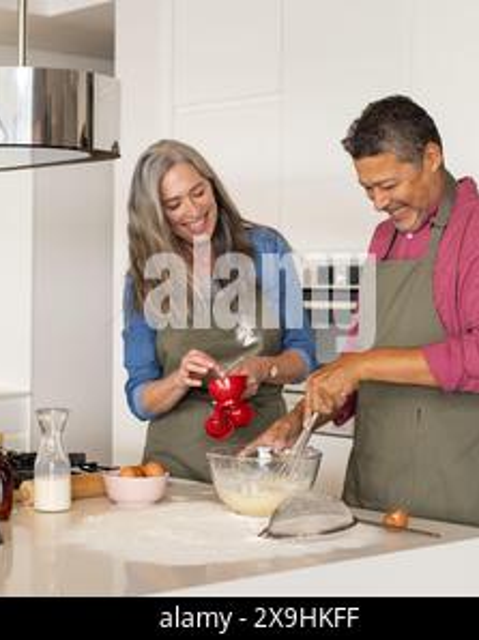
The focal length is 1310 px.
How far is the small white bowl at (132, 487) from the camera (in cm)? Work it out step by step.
Edges: (105, 487), (166, 490)
Real size ≈ 12.8 cm
Size in the image = √((166 - 105)² + (490 - 487)²) = 61 px
Depth = focal length × real size / size in the image = 1310 × 12.8 / 61 = 274.9 cm
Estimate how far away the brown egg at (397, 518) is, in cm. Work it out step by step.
Edges: (381, 519), (410, 519)
Real size ≈ 5.3 cm
Size in the image = 410 - 381 = 29 px
Depth = focal length × real size / size in the image = 1310 × 5.3 / 29 = 239.4 cm
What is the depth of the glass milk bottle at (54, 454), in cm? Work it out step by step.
Edges: (51, 407), (51, 512)
Real size ≈ 20.8 cm
Size in the image = 512 - 407 = 105 px
Depth = focal length × real size / size in the image = 1310 × 20.8 / 105 = 259.5 cm
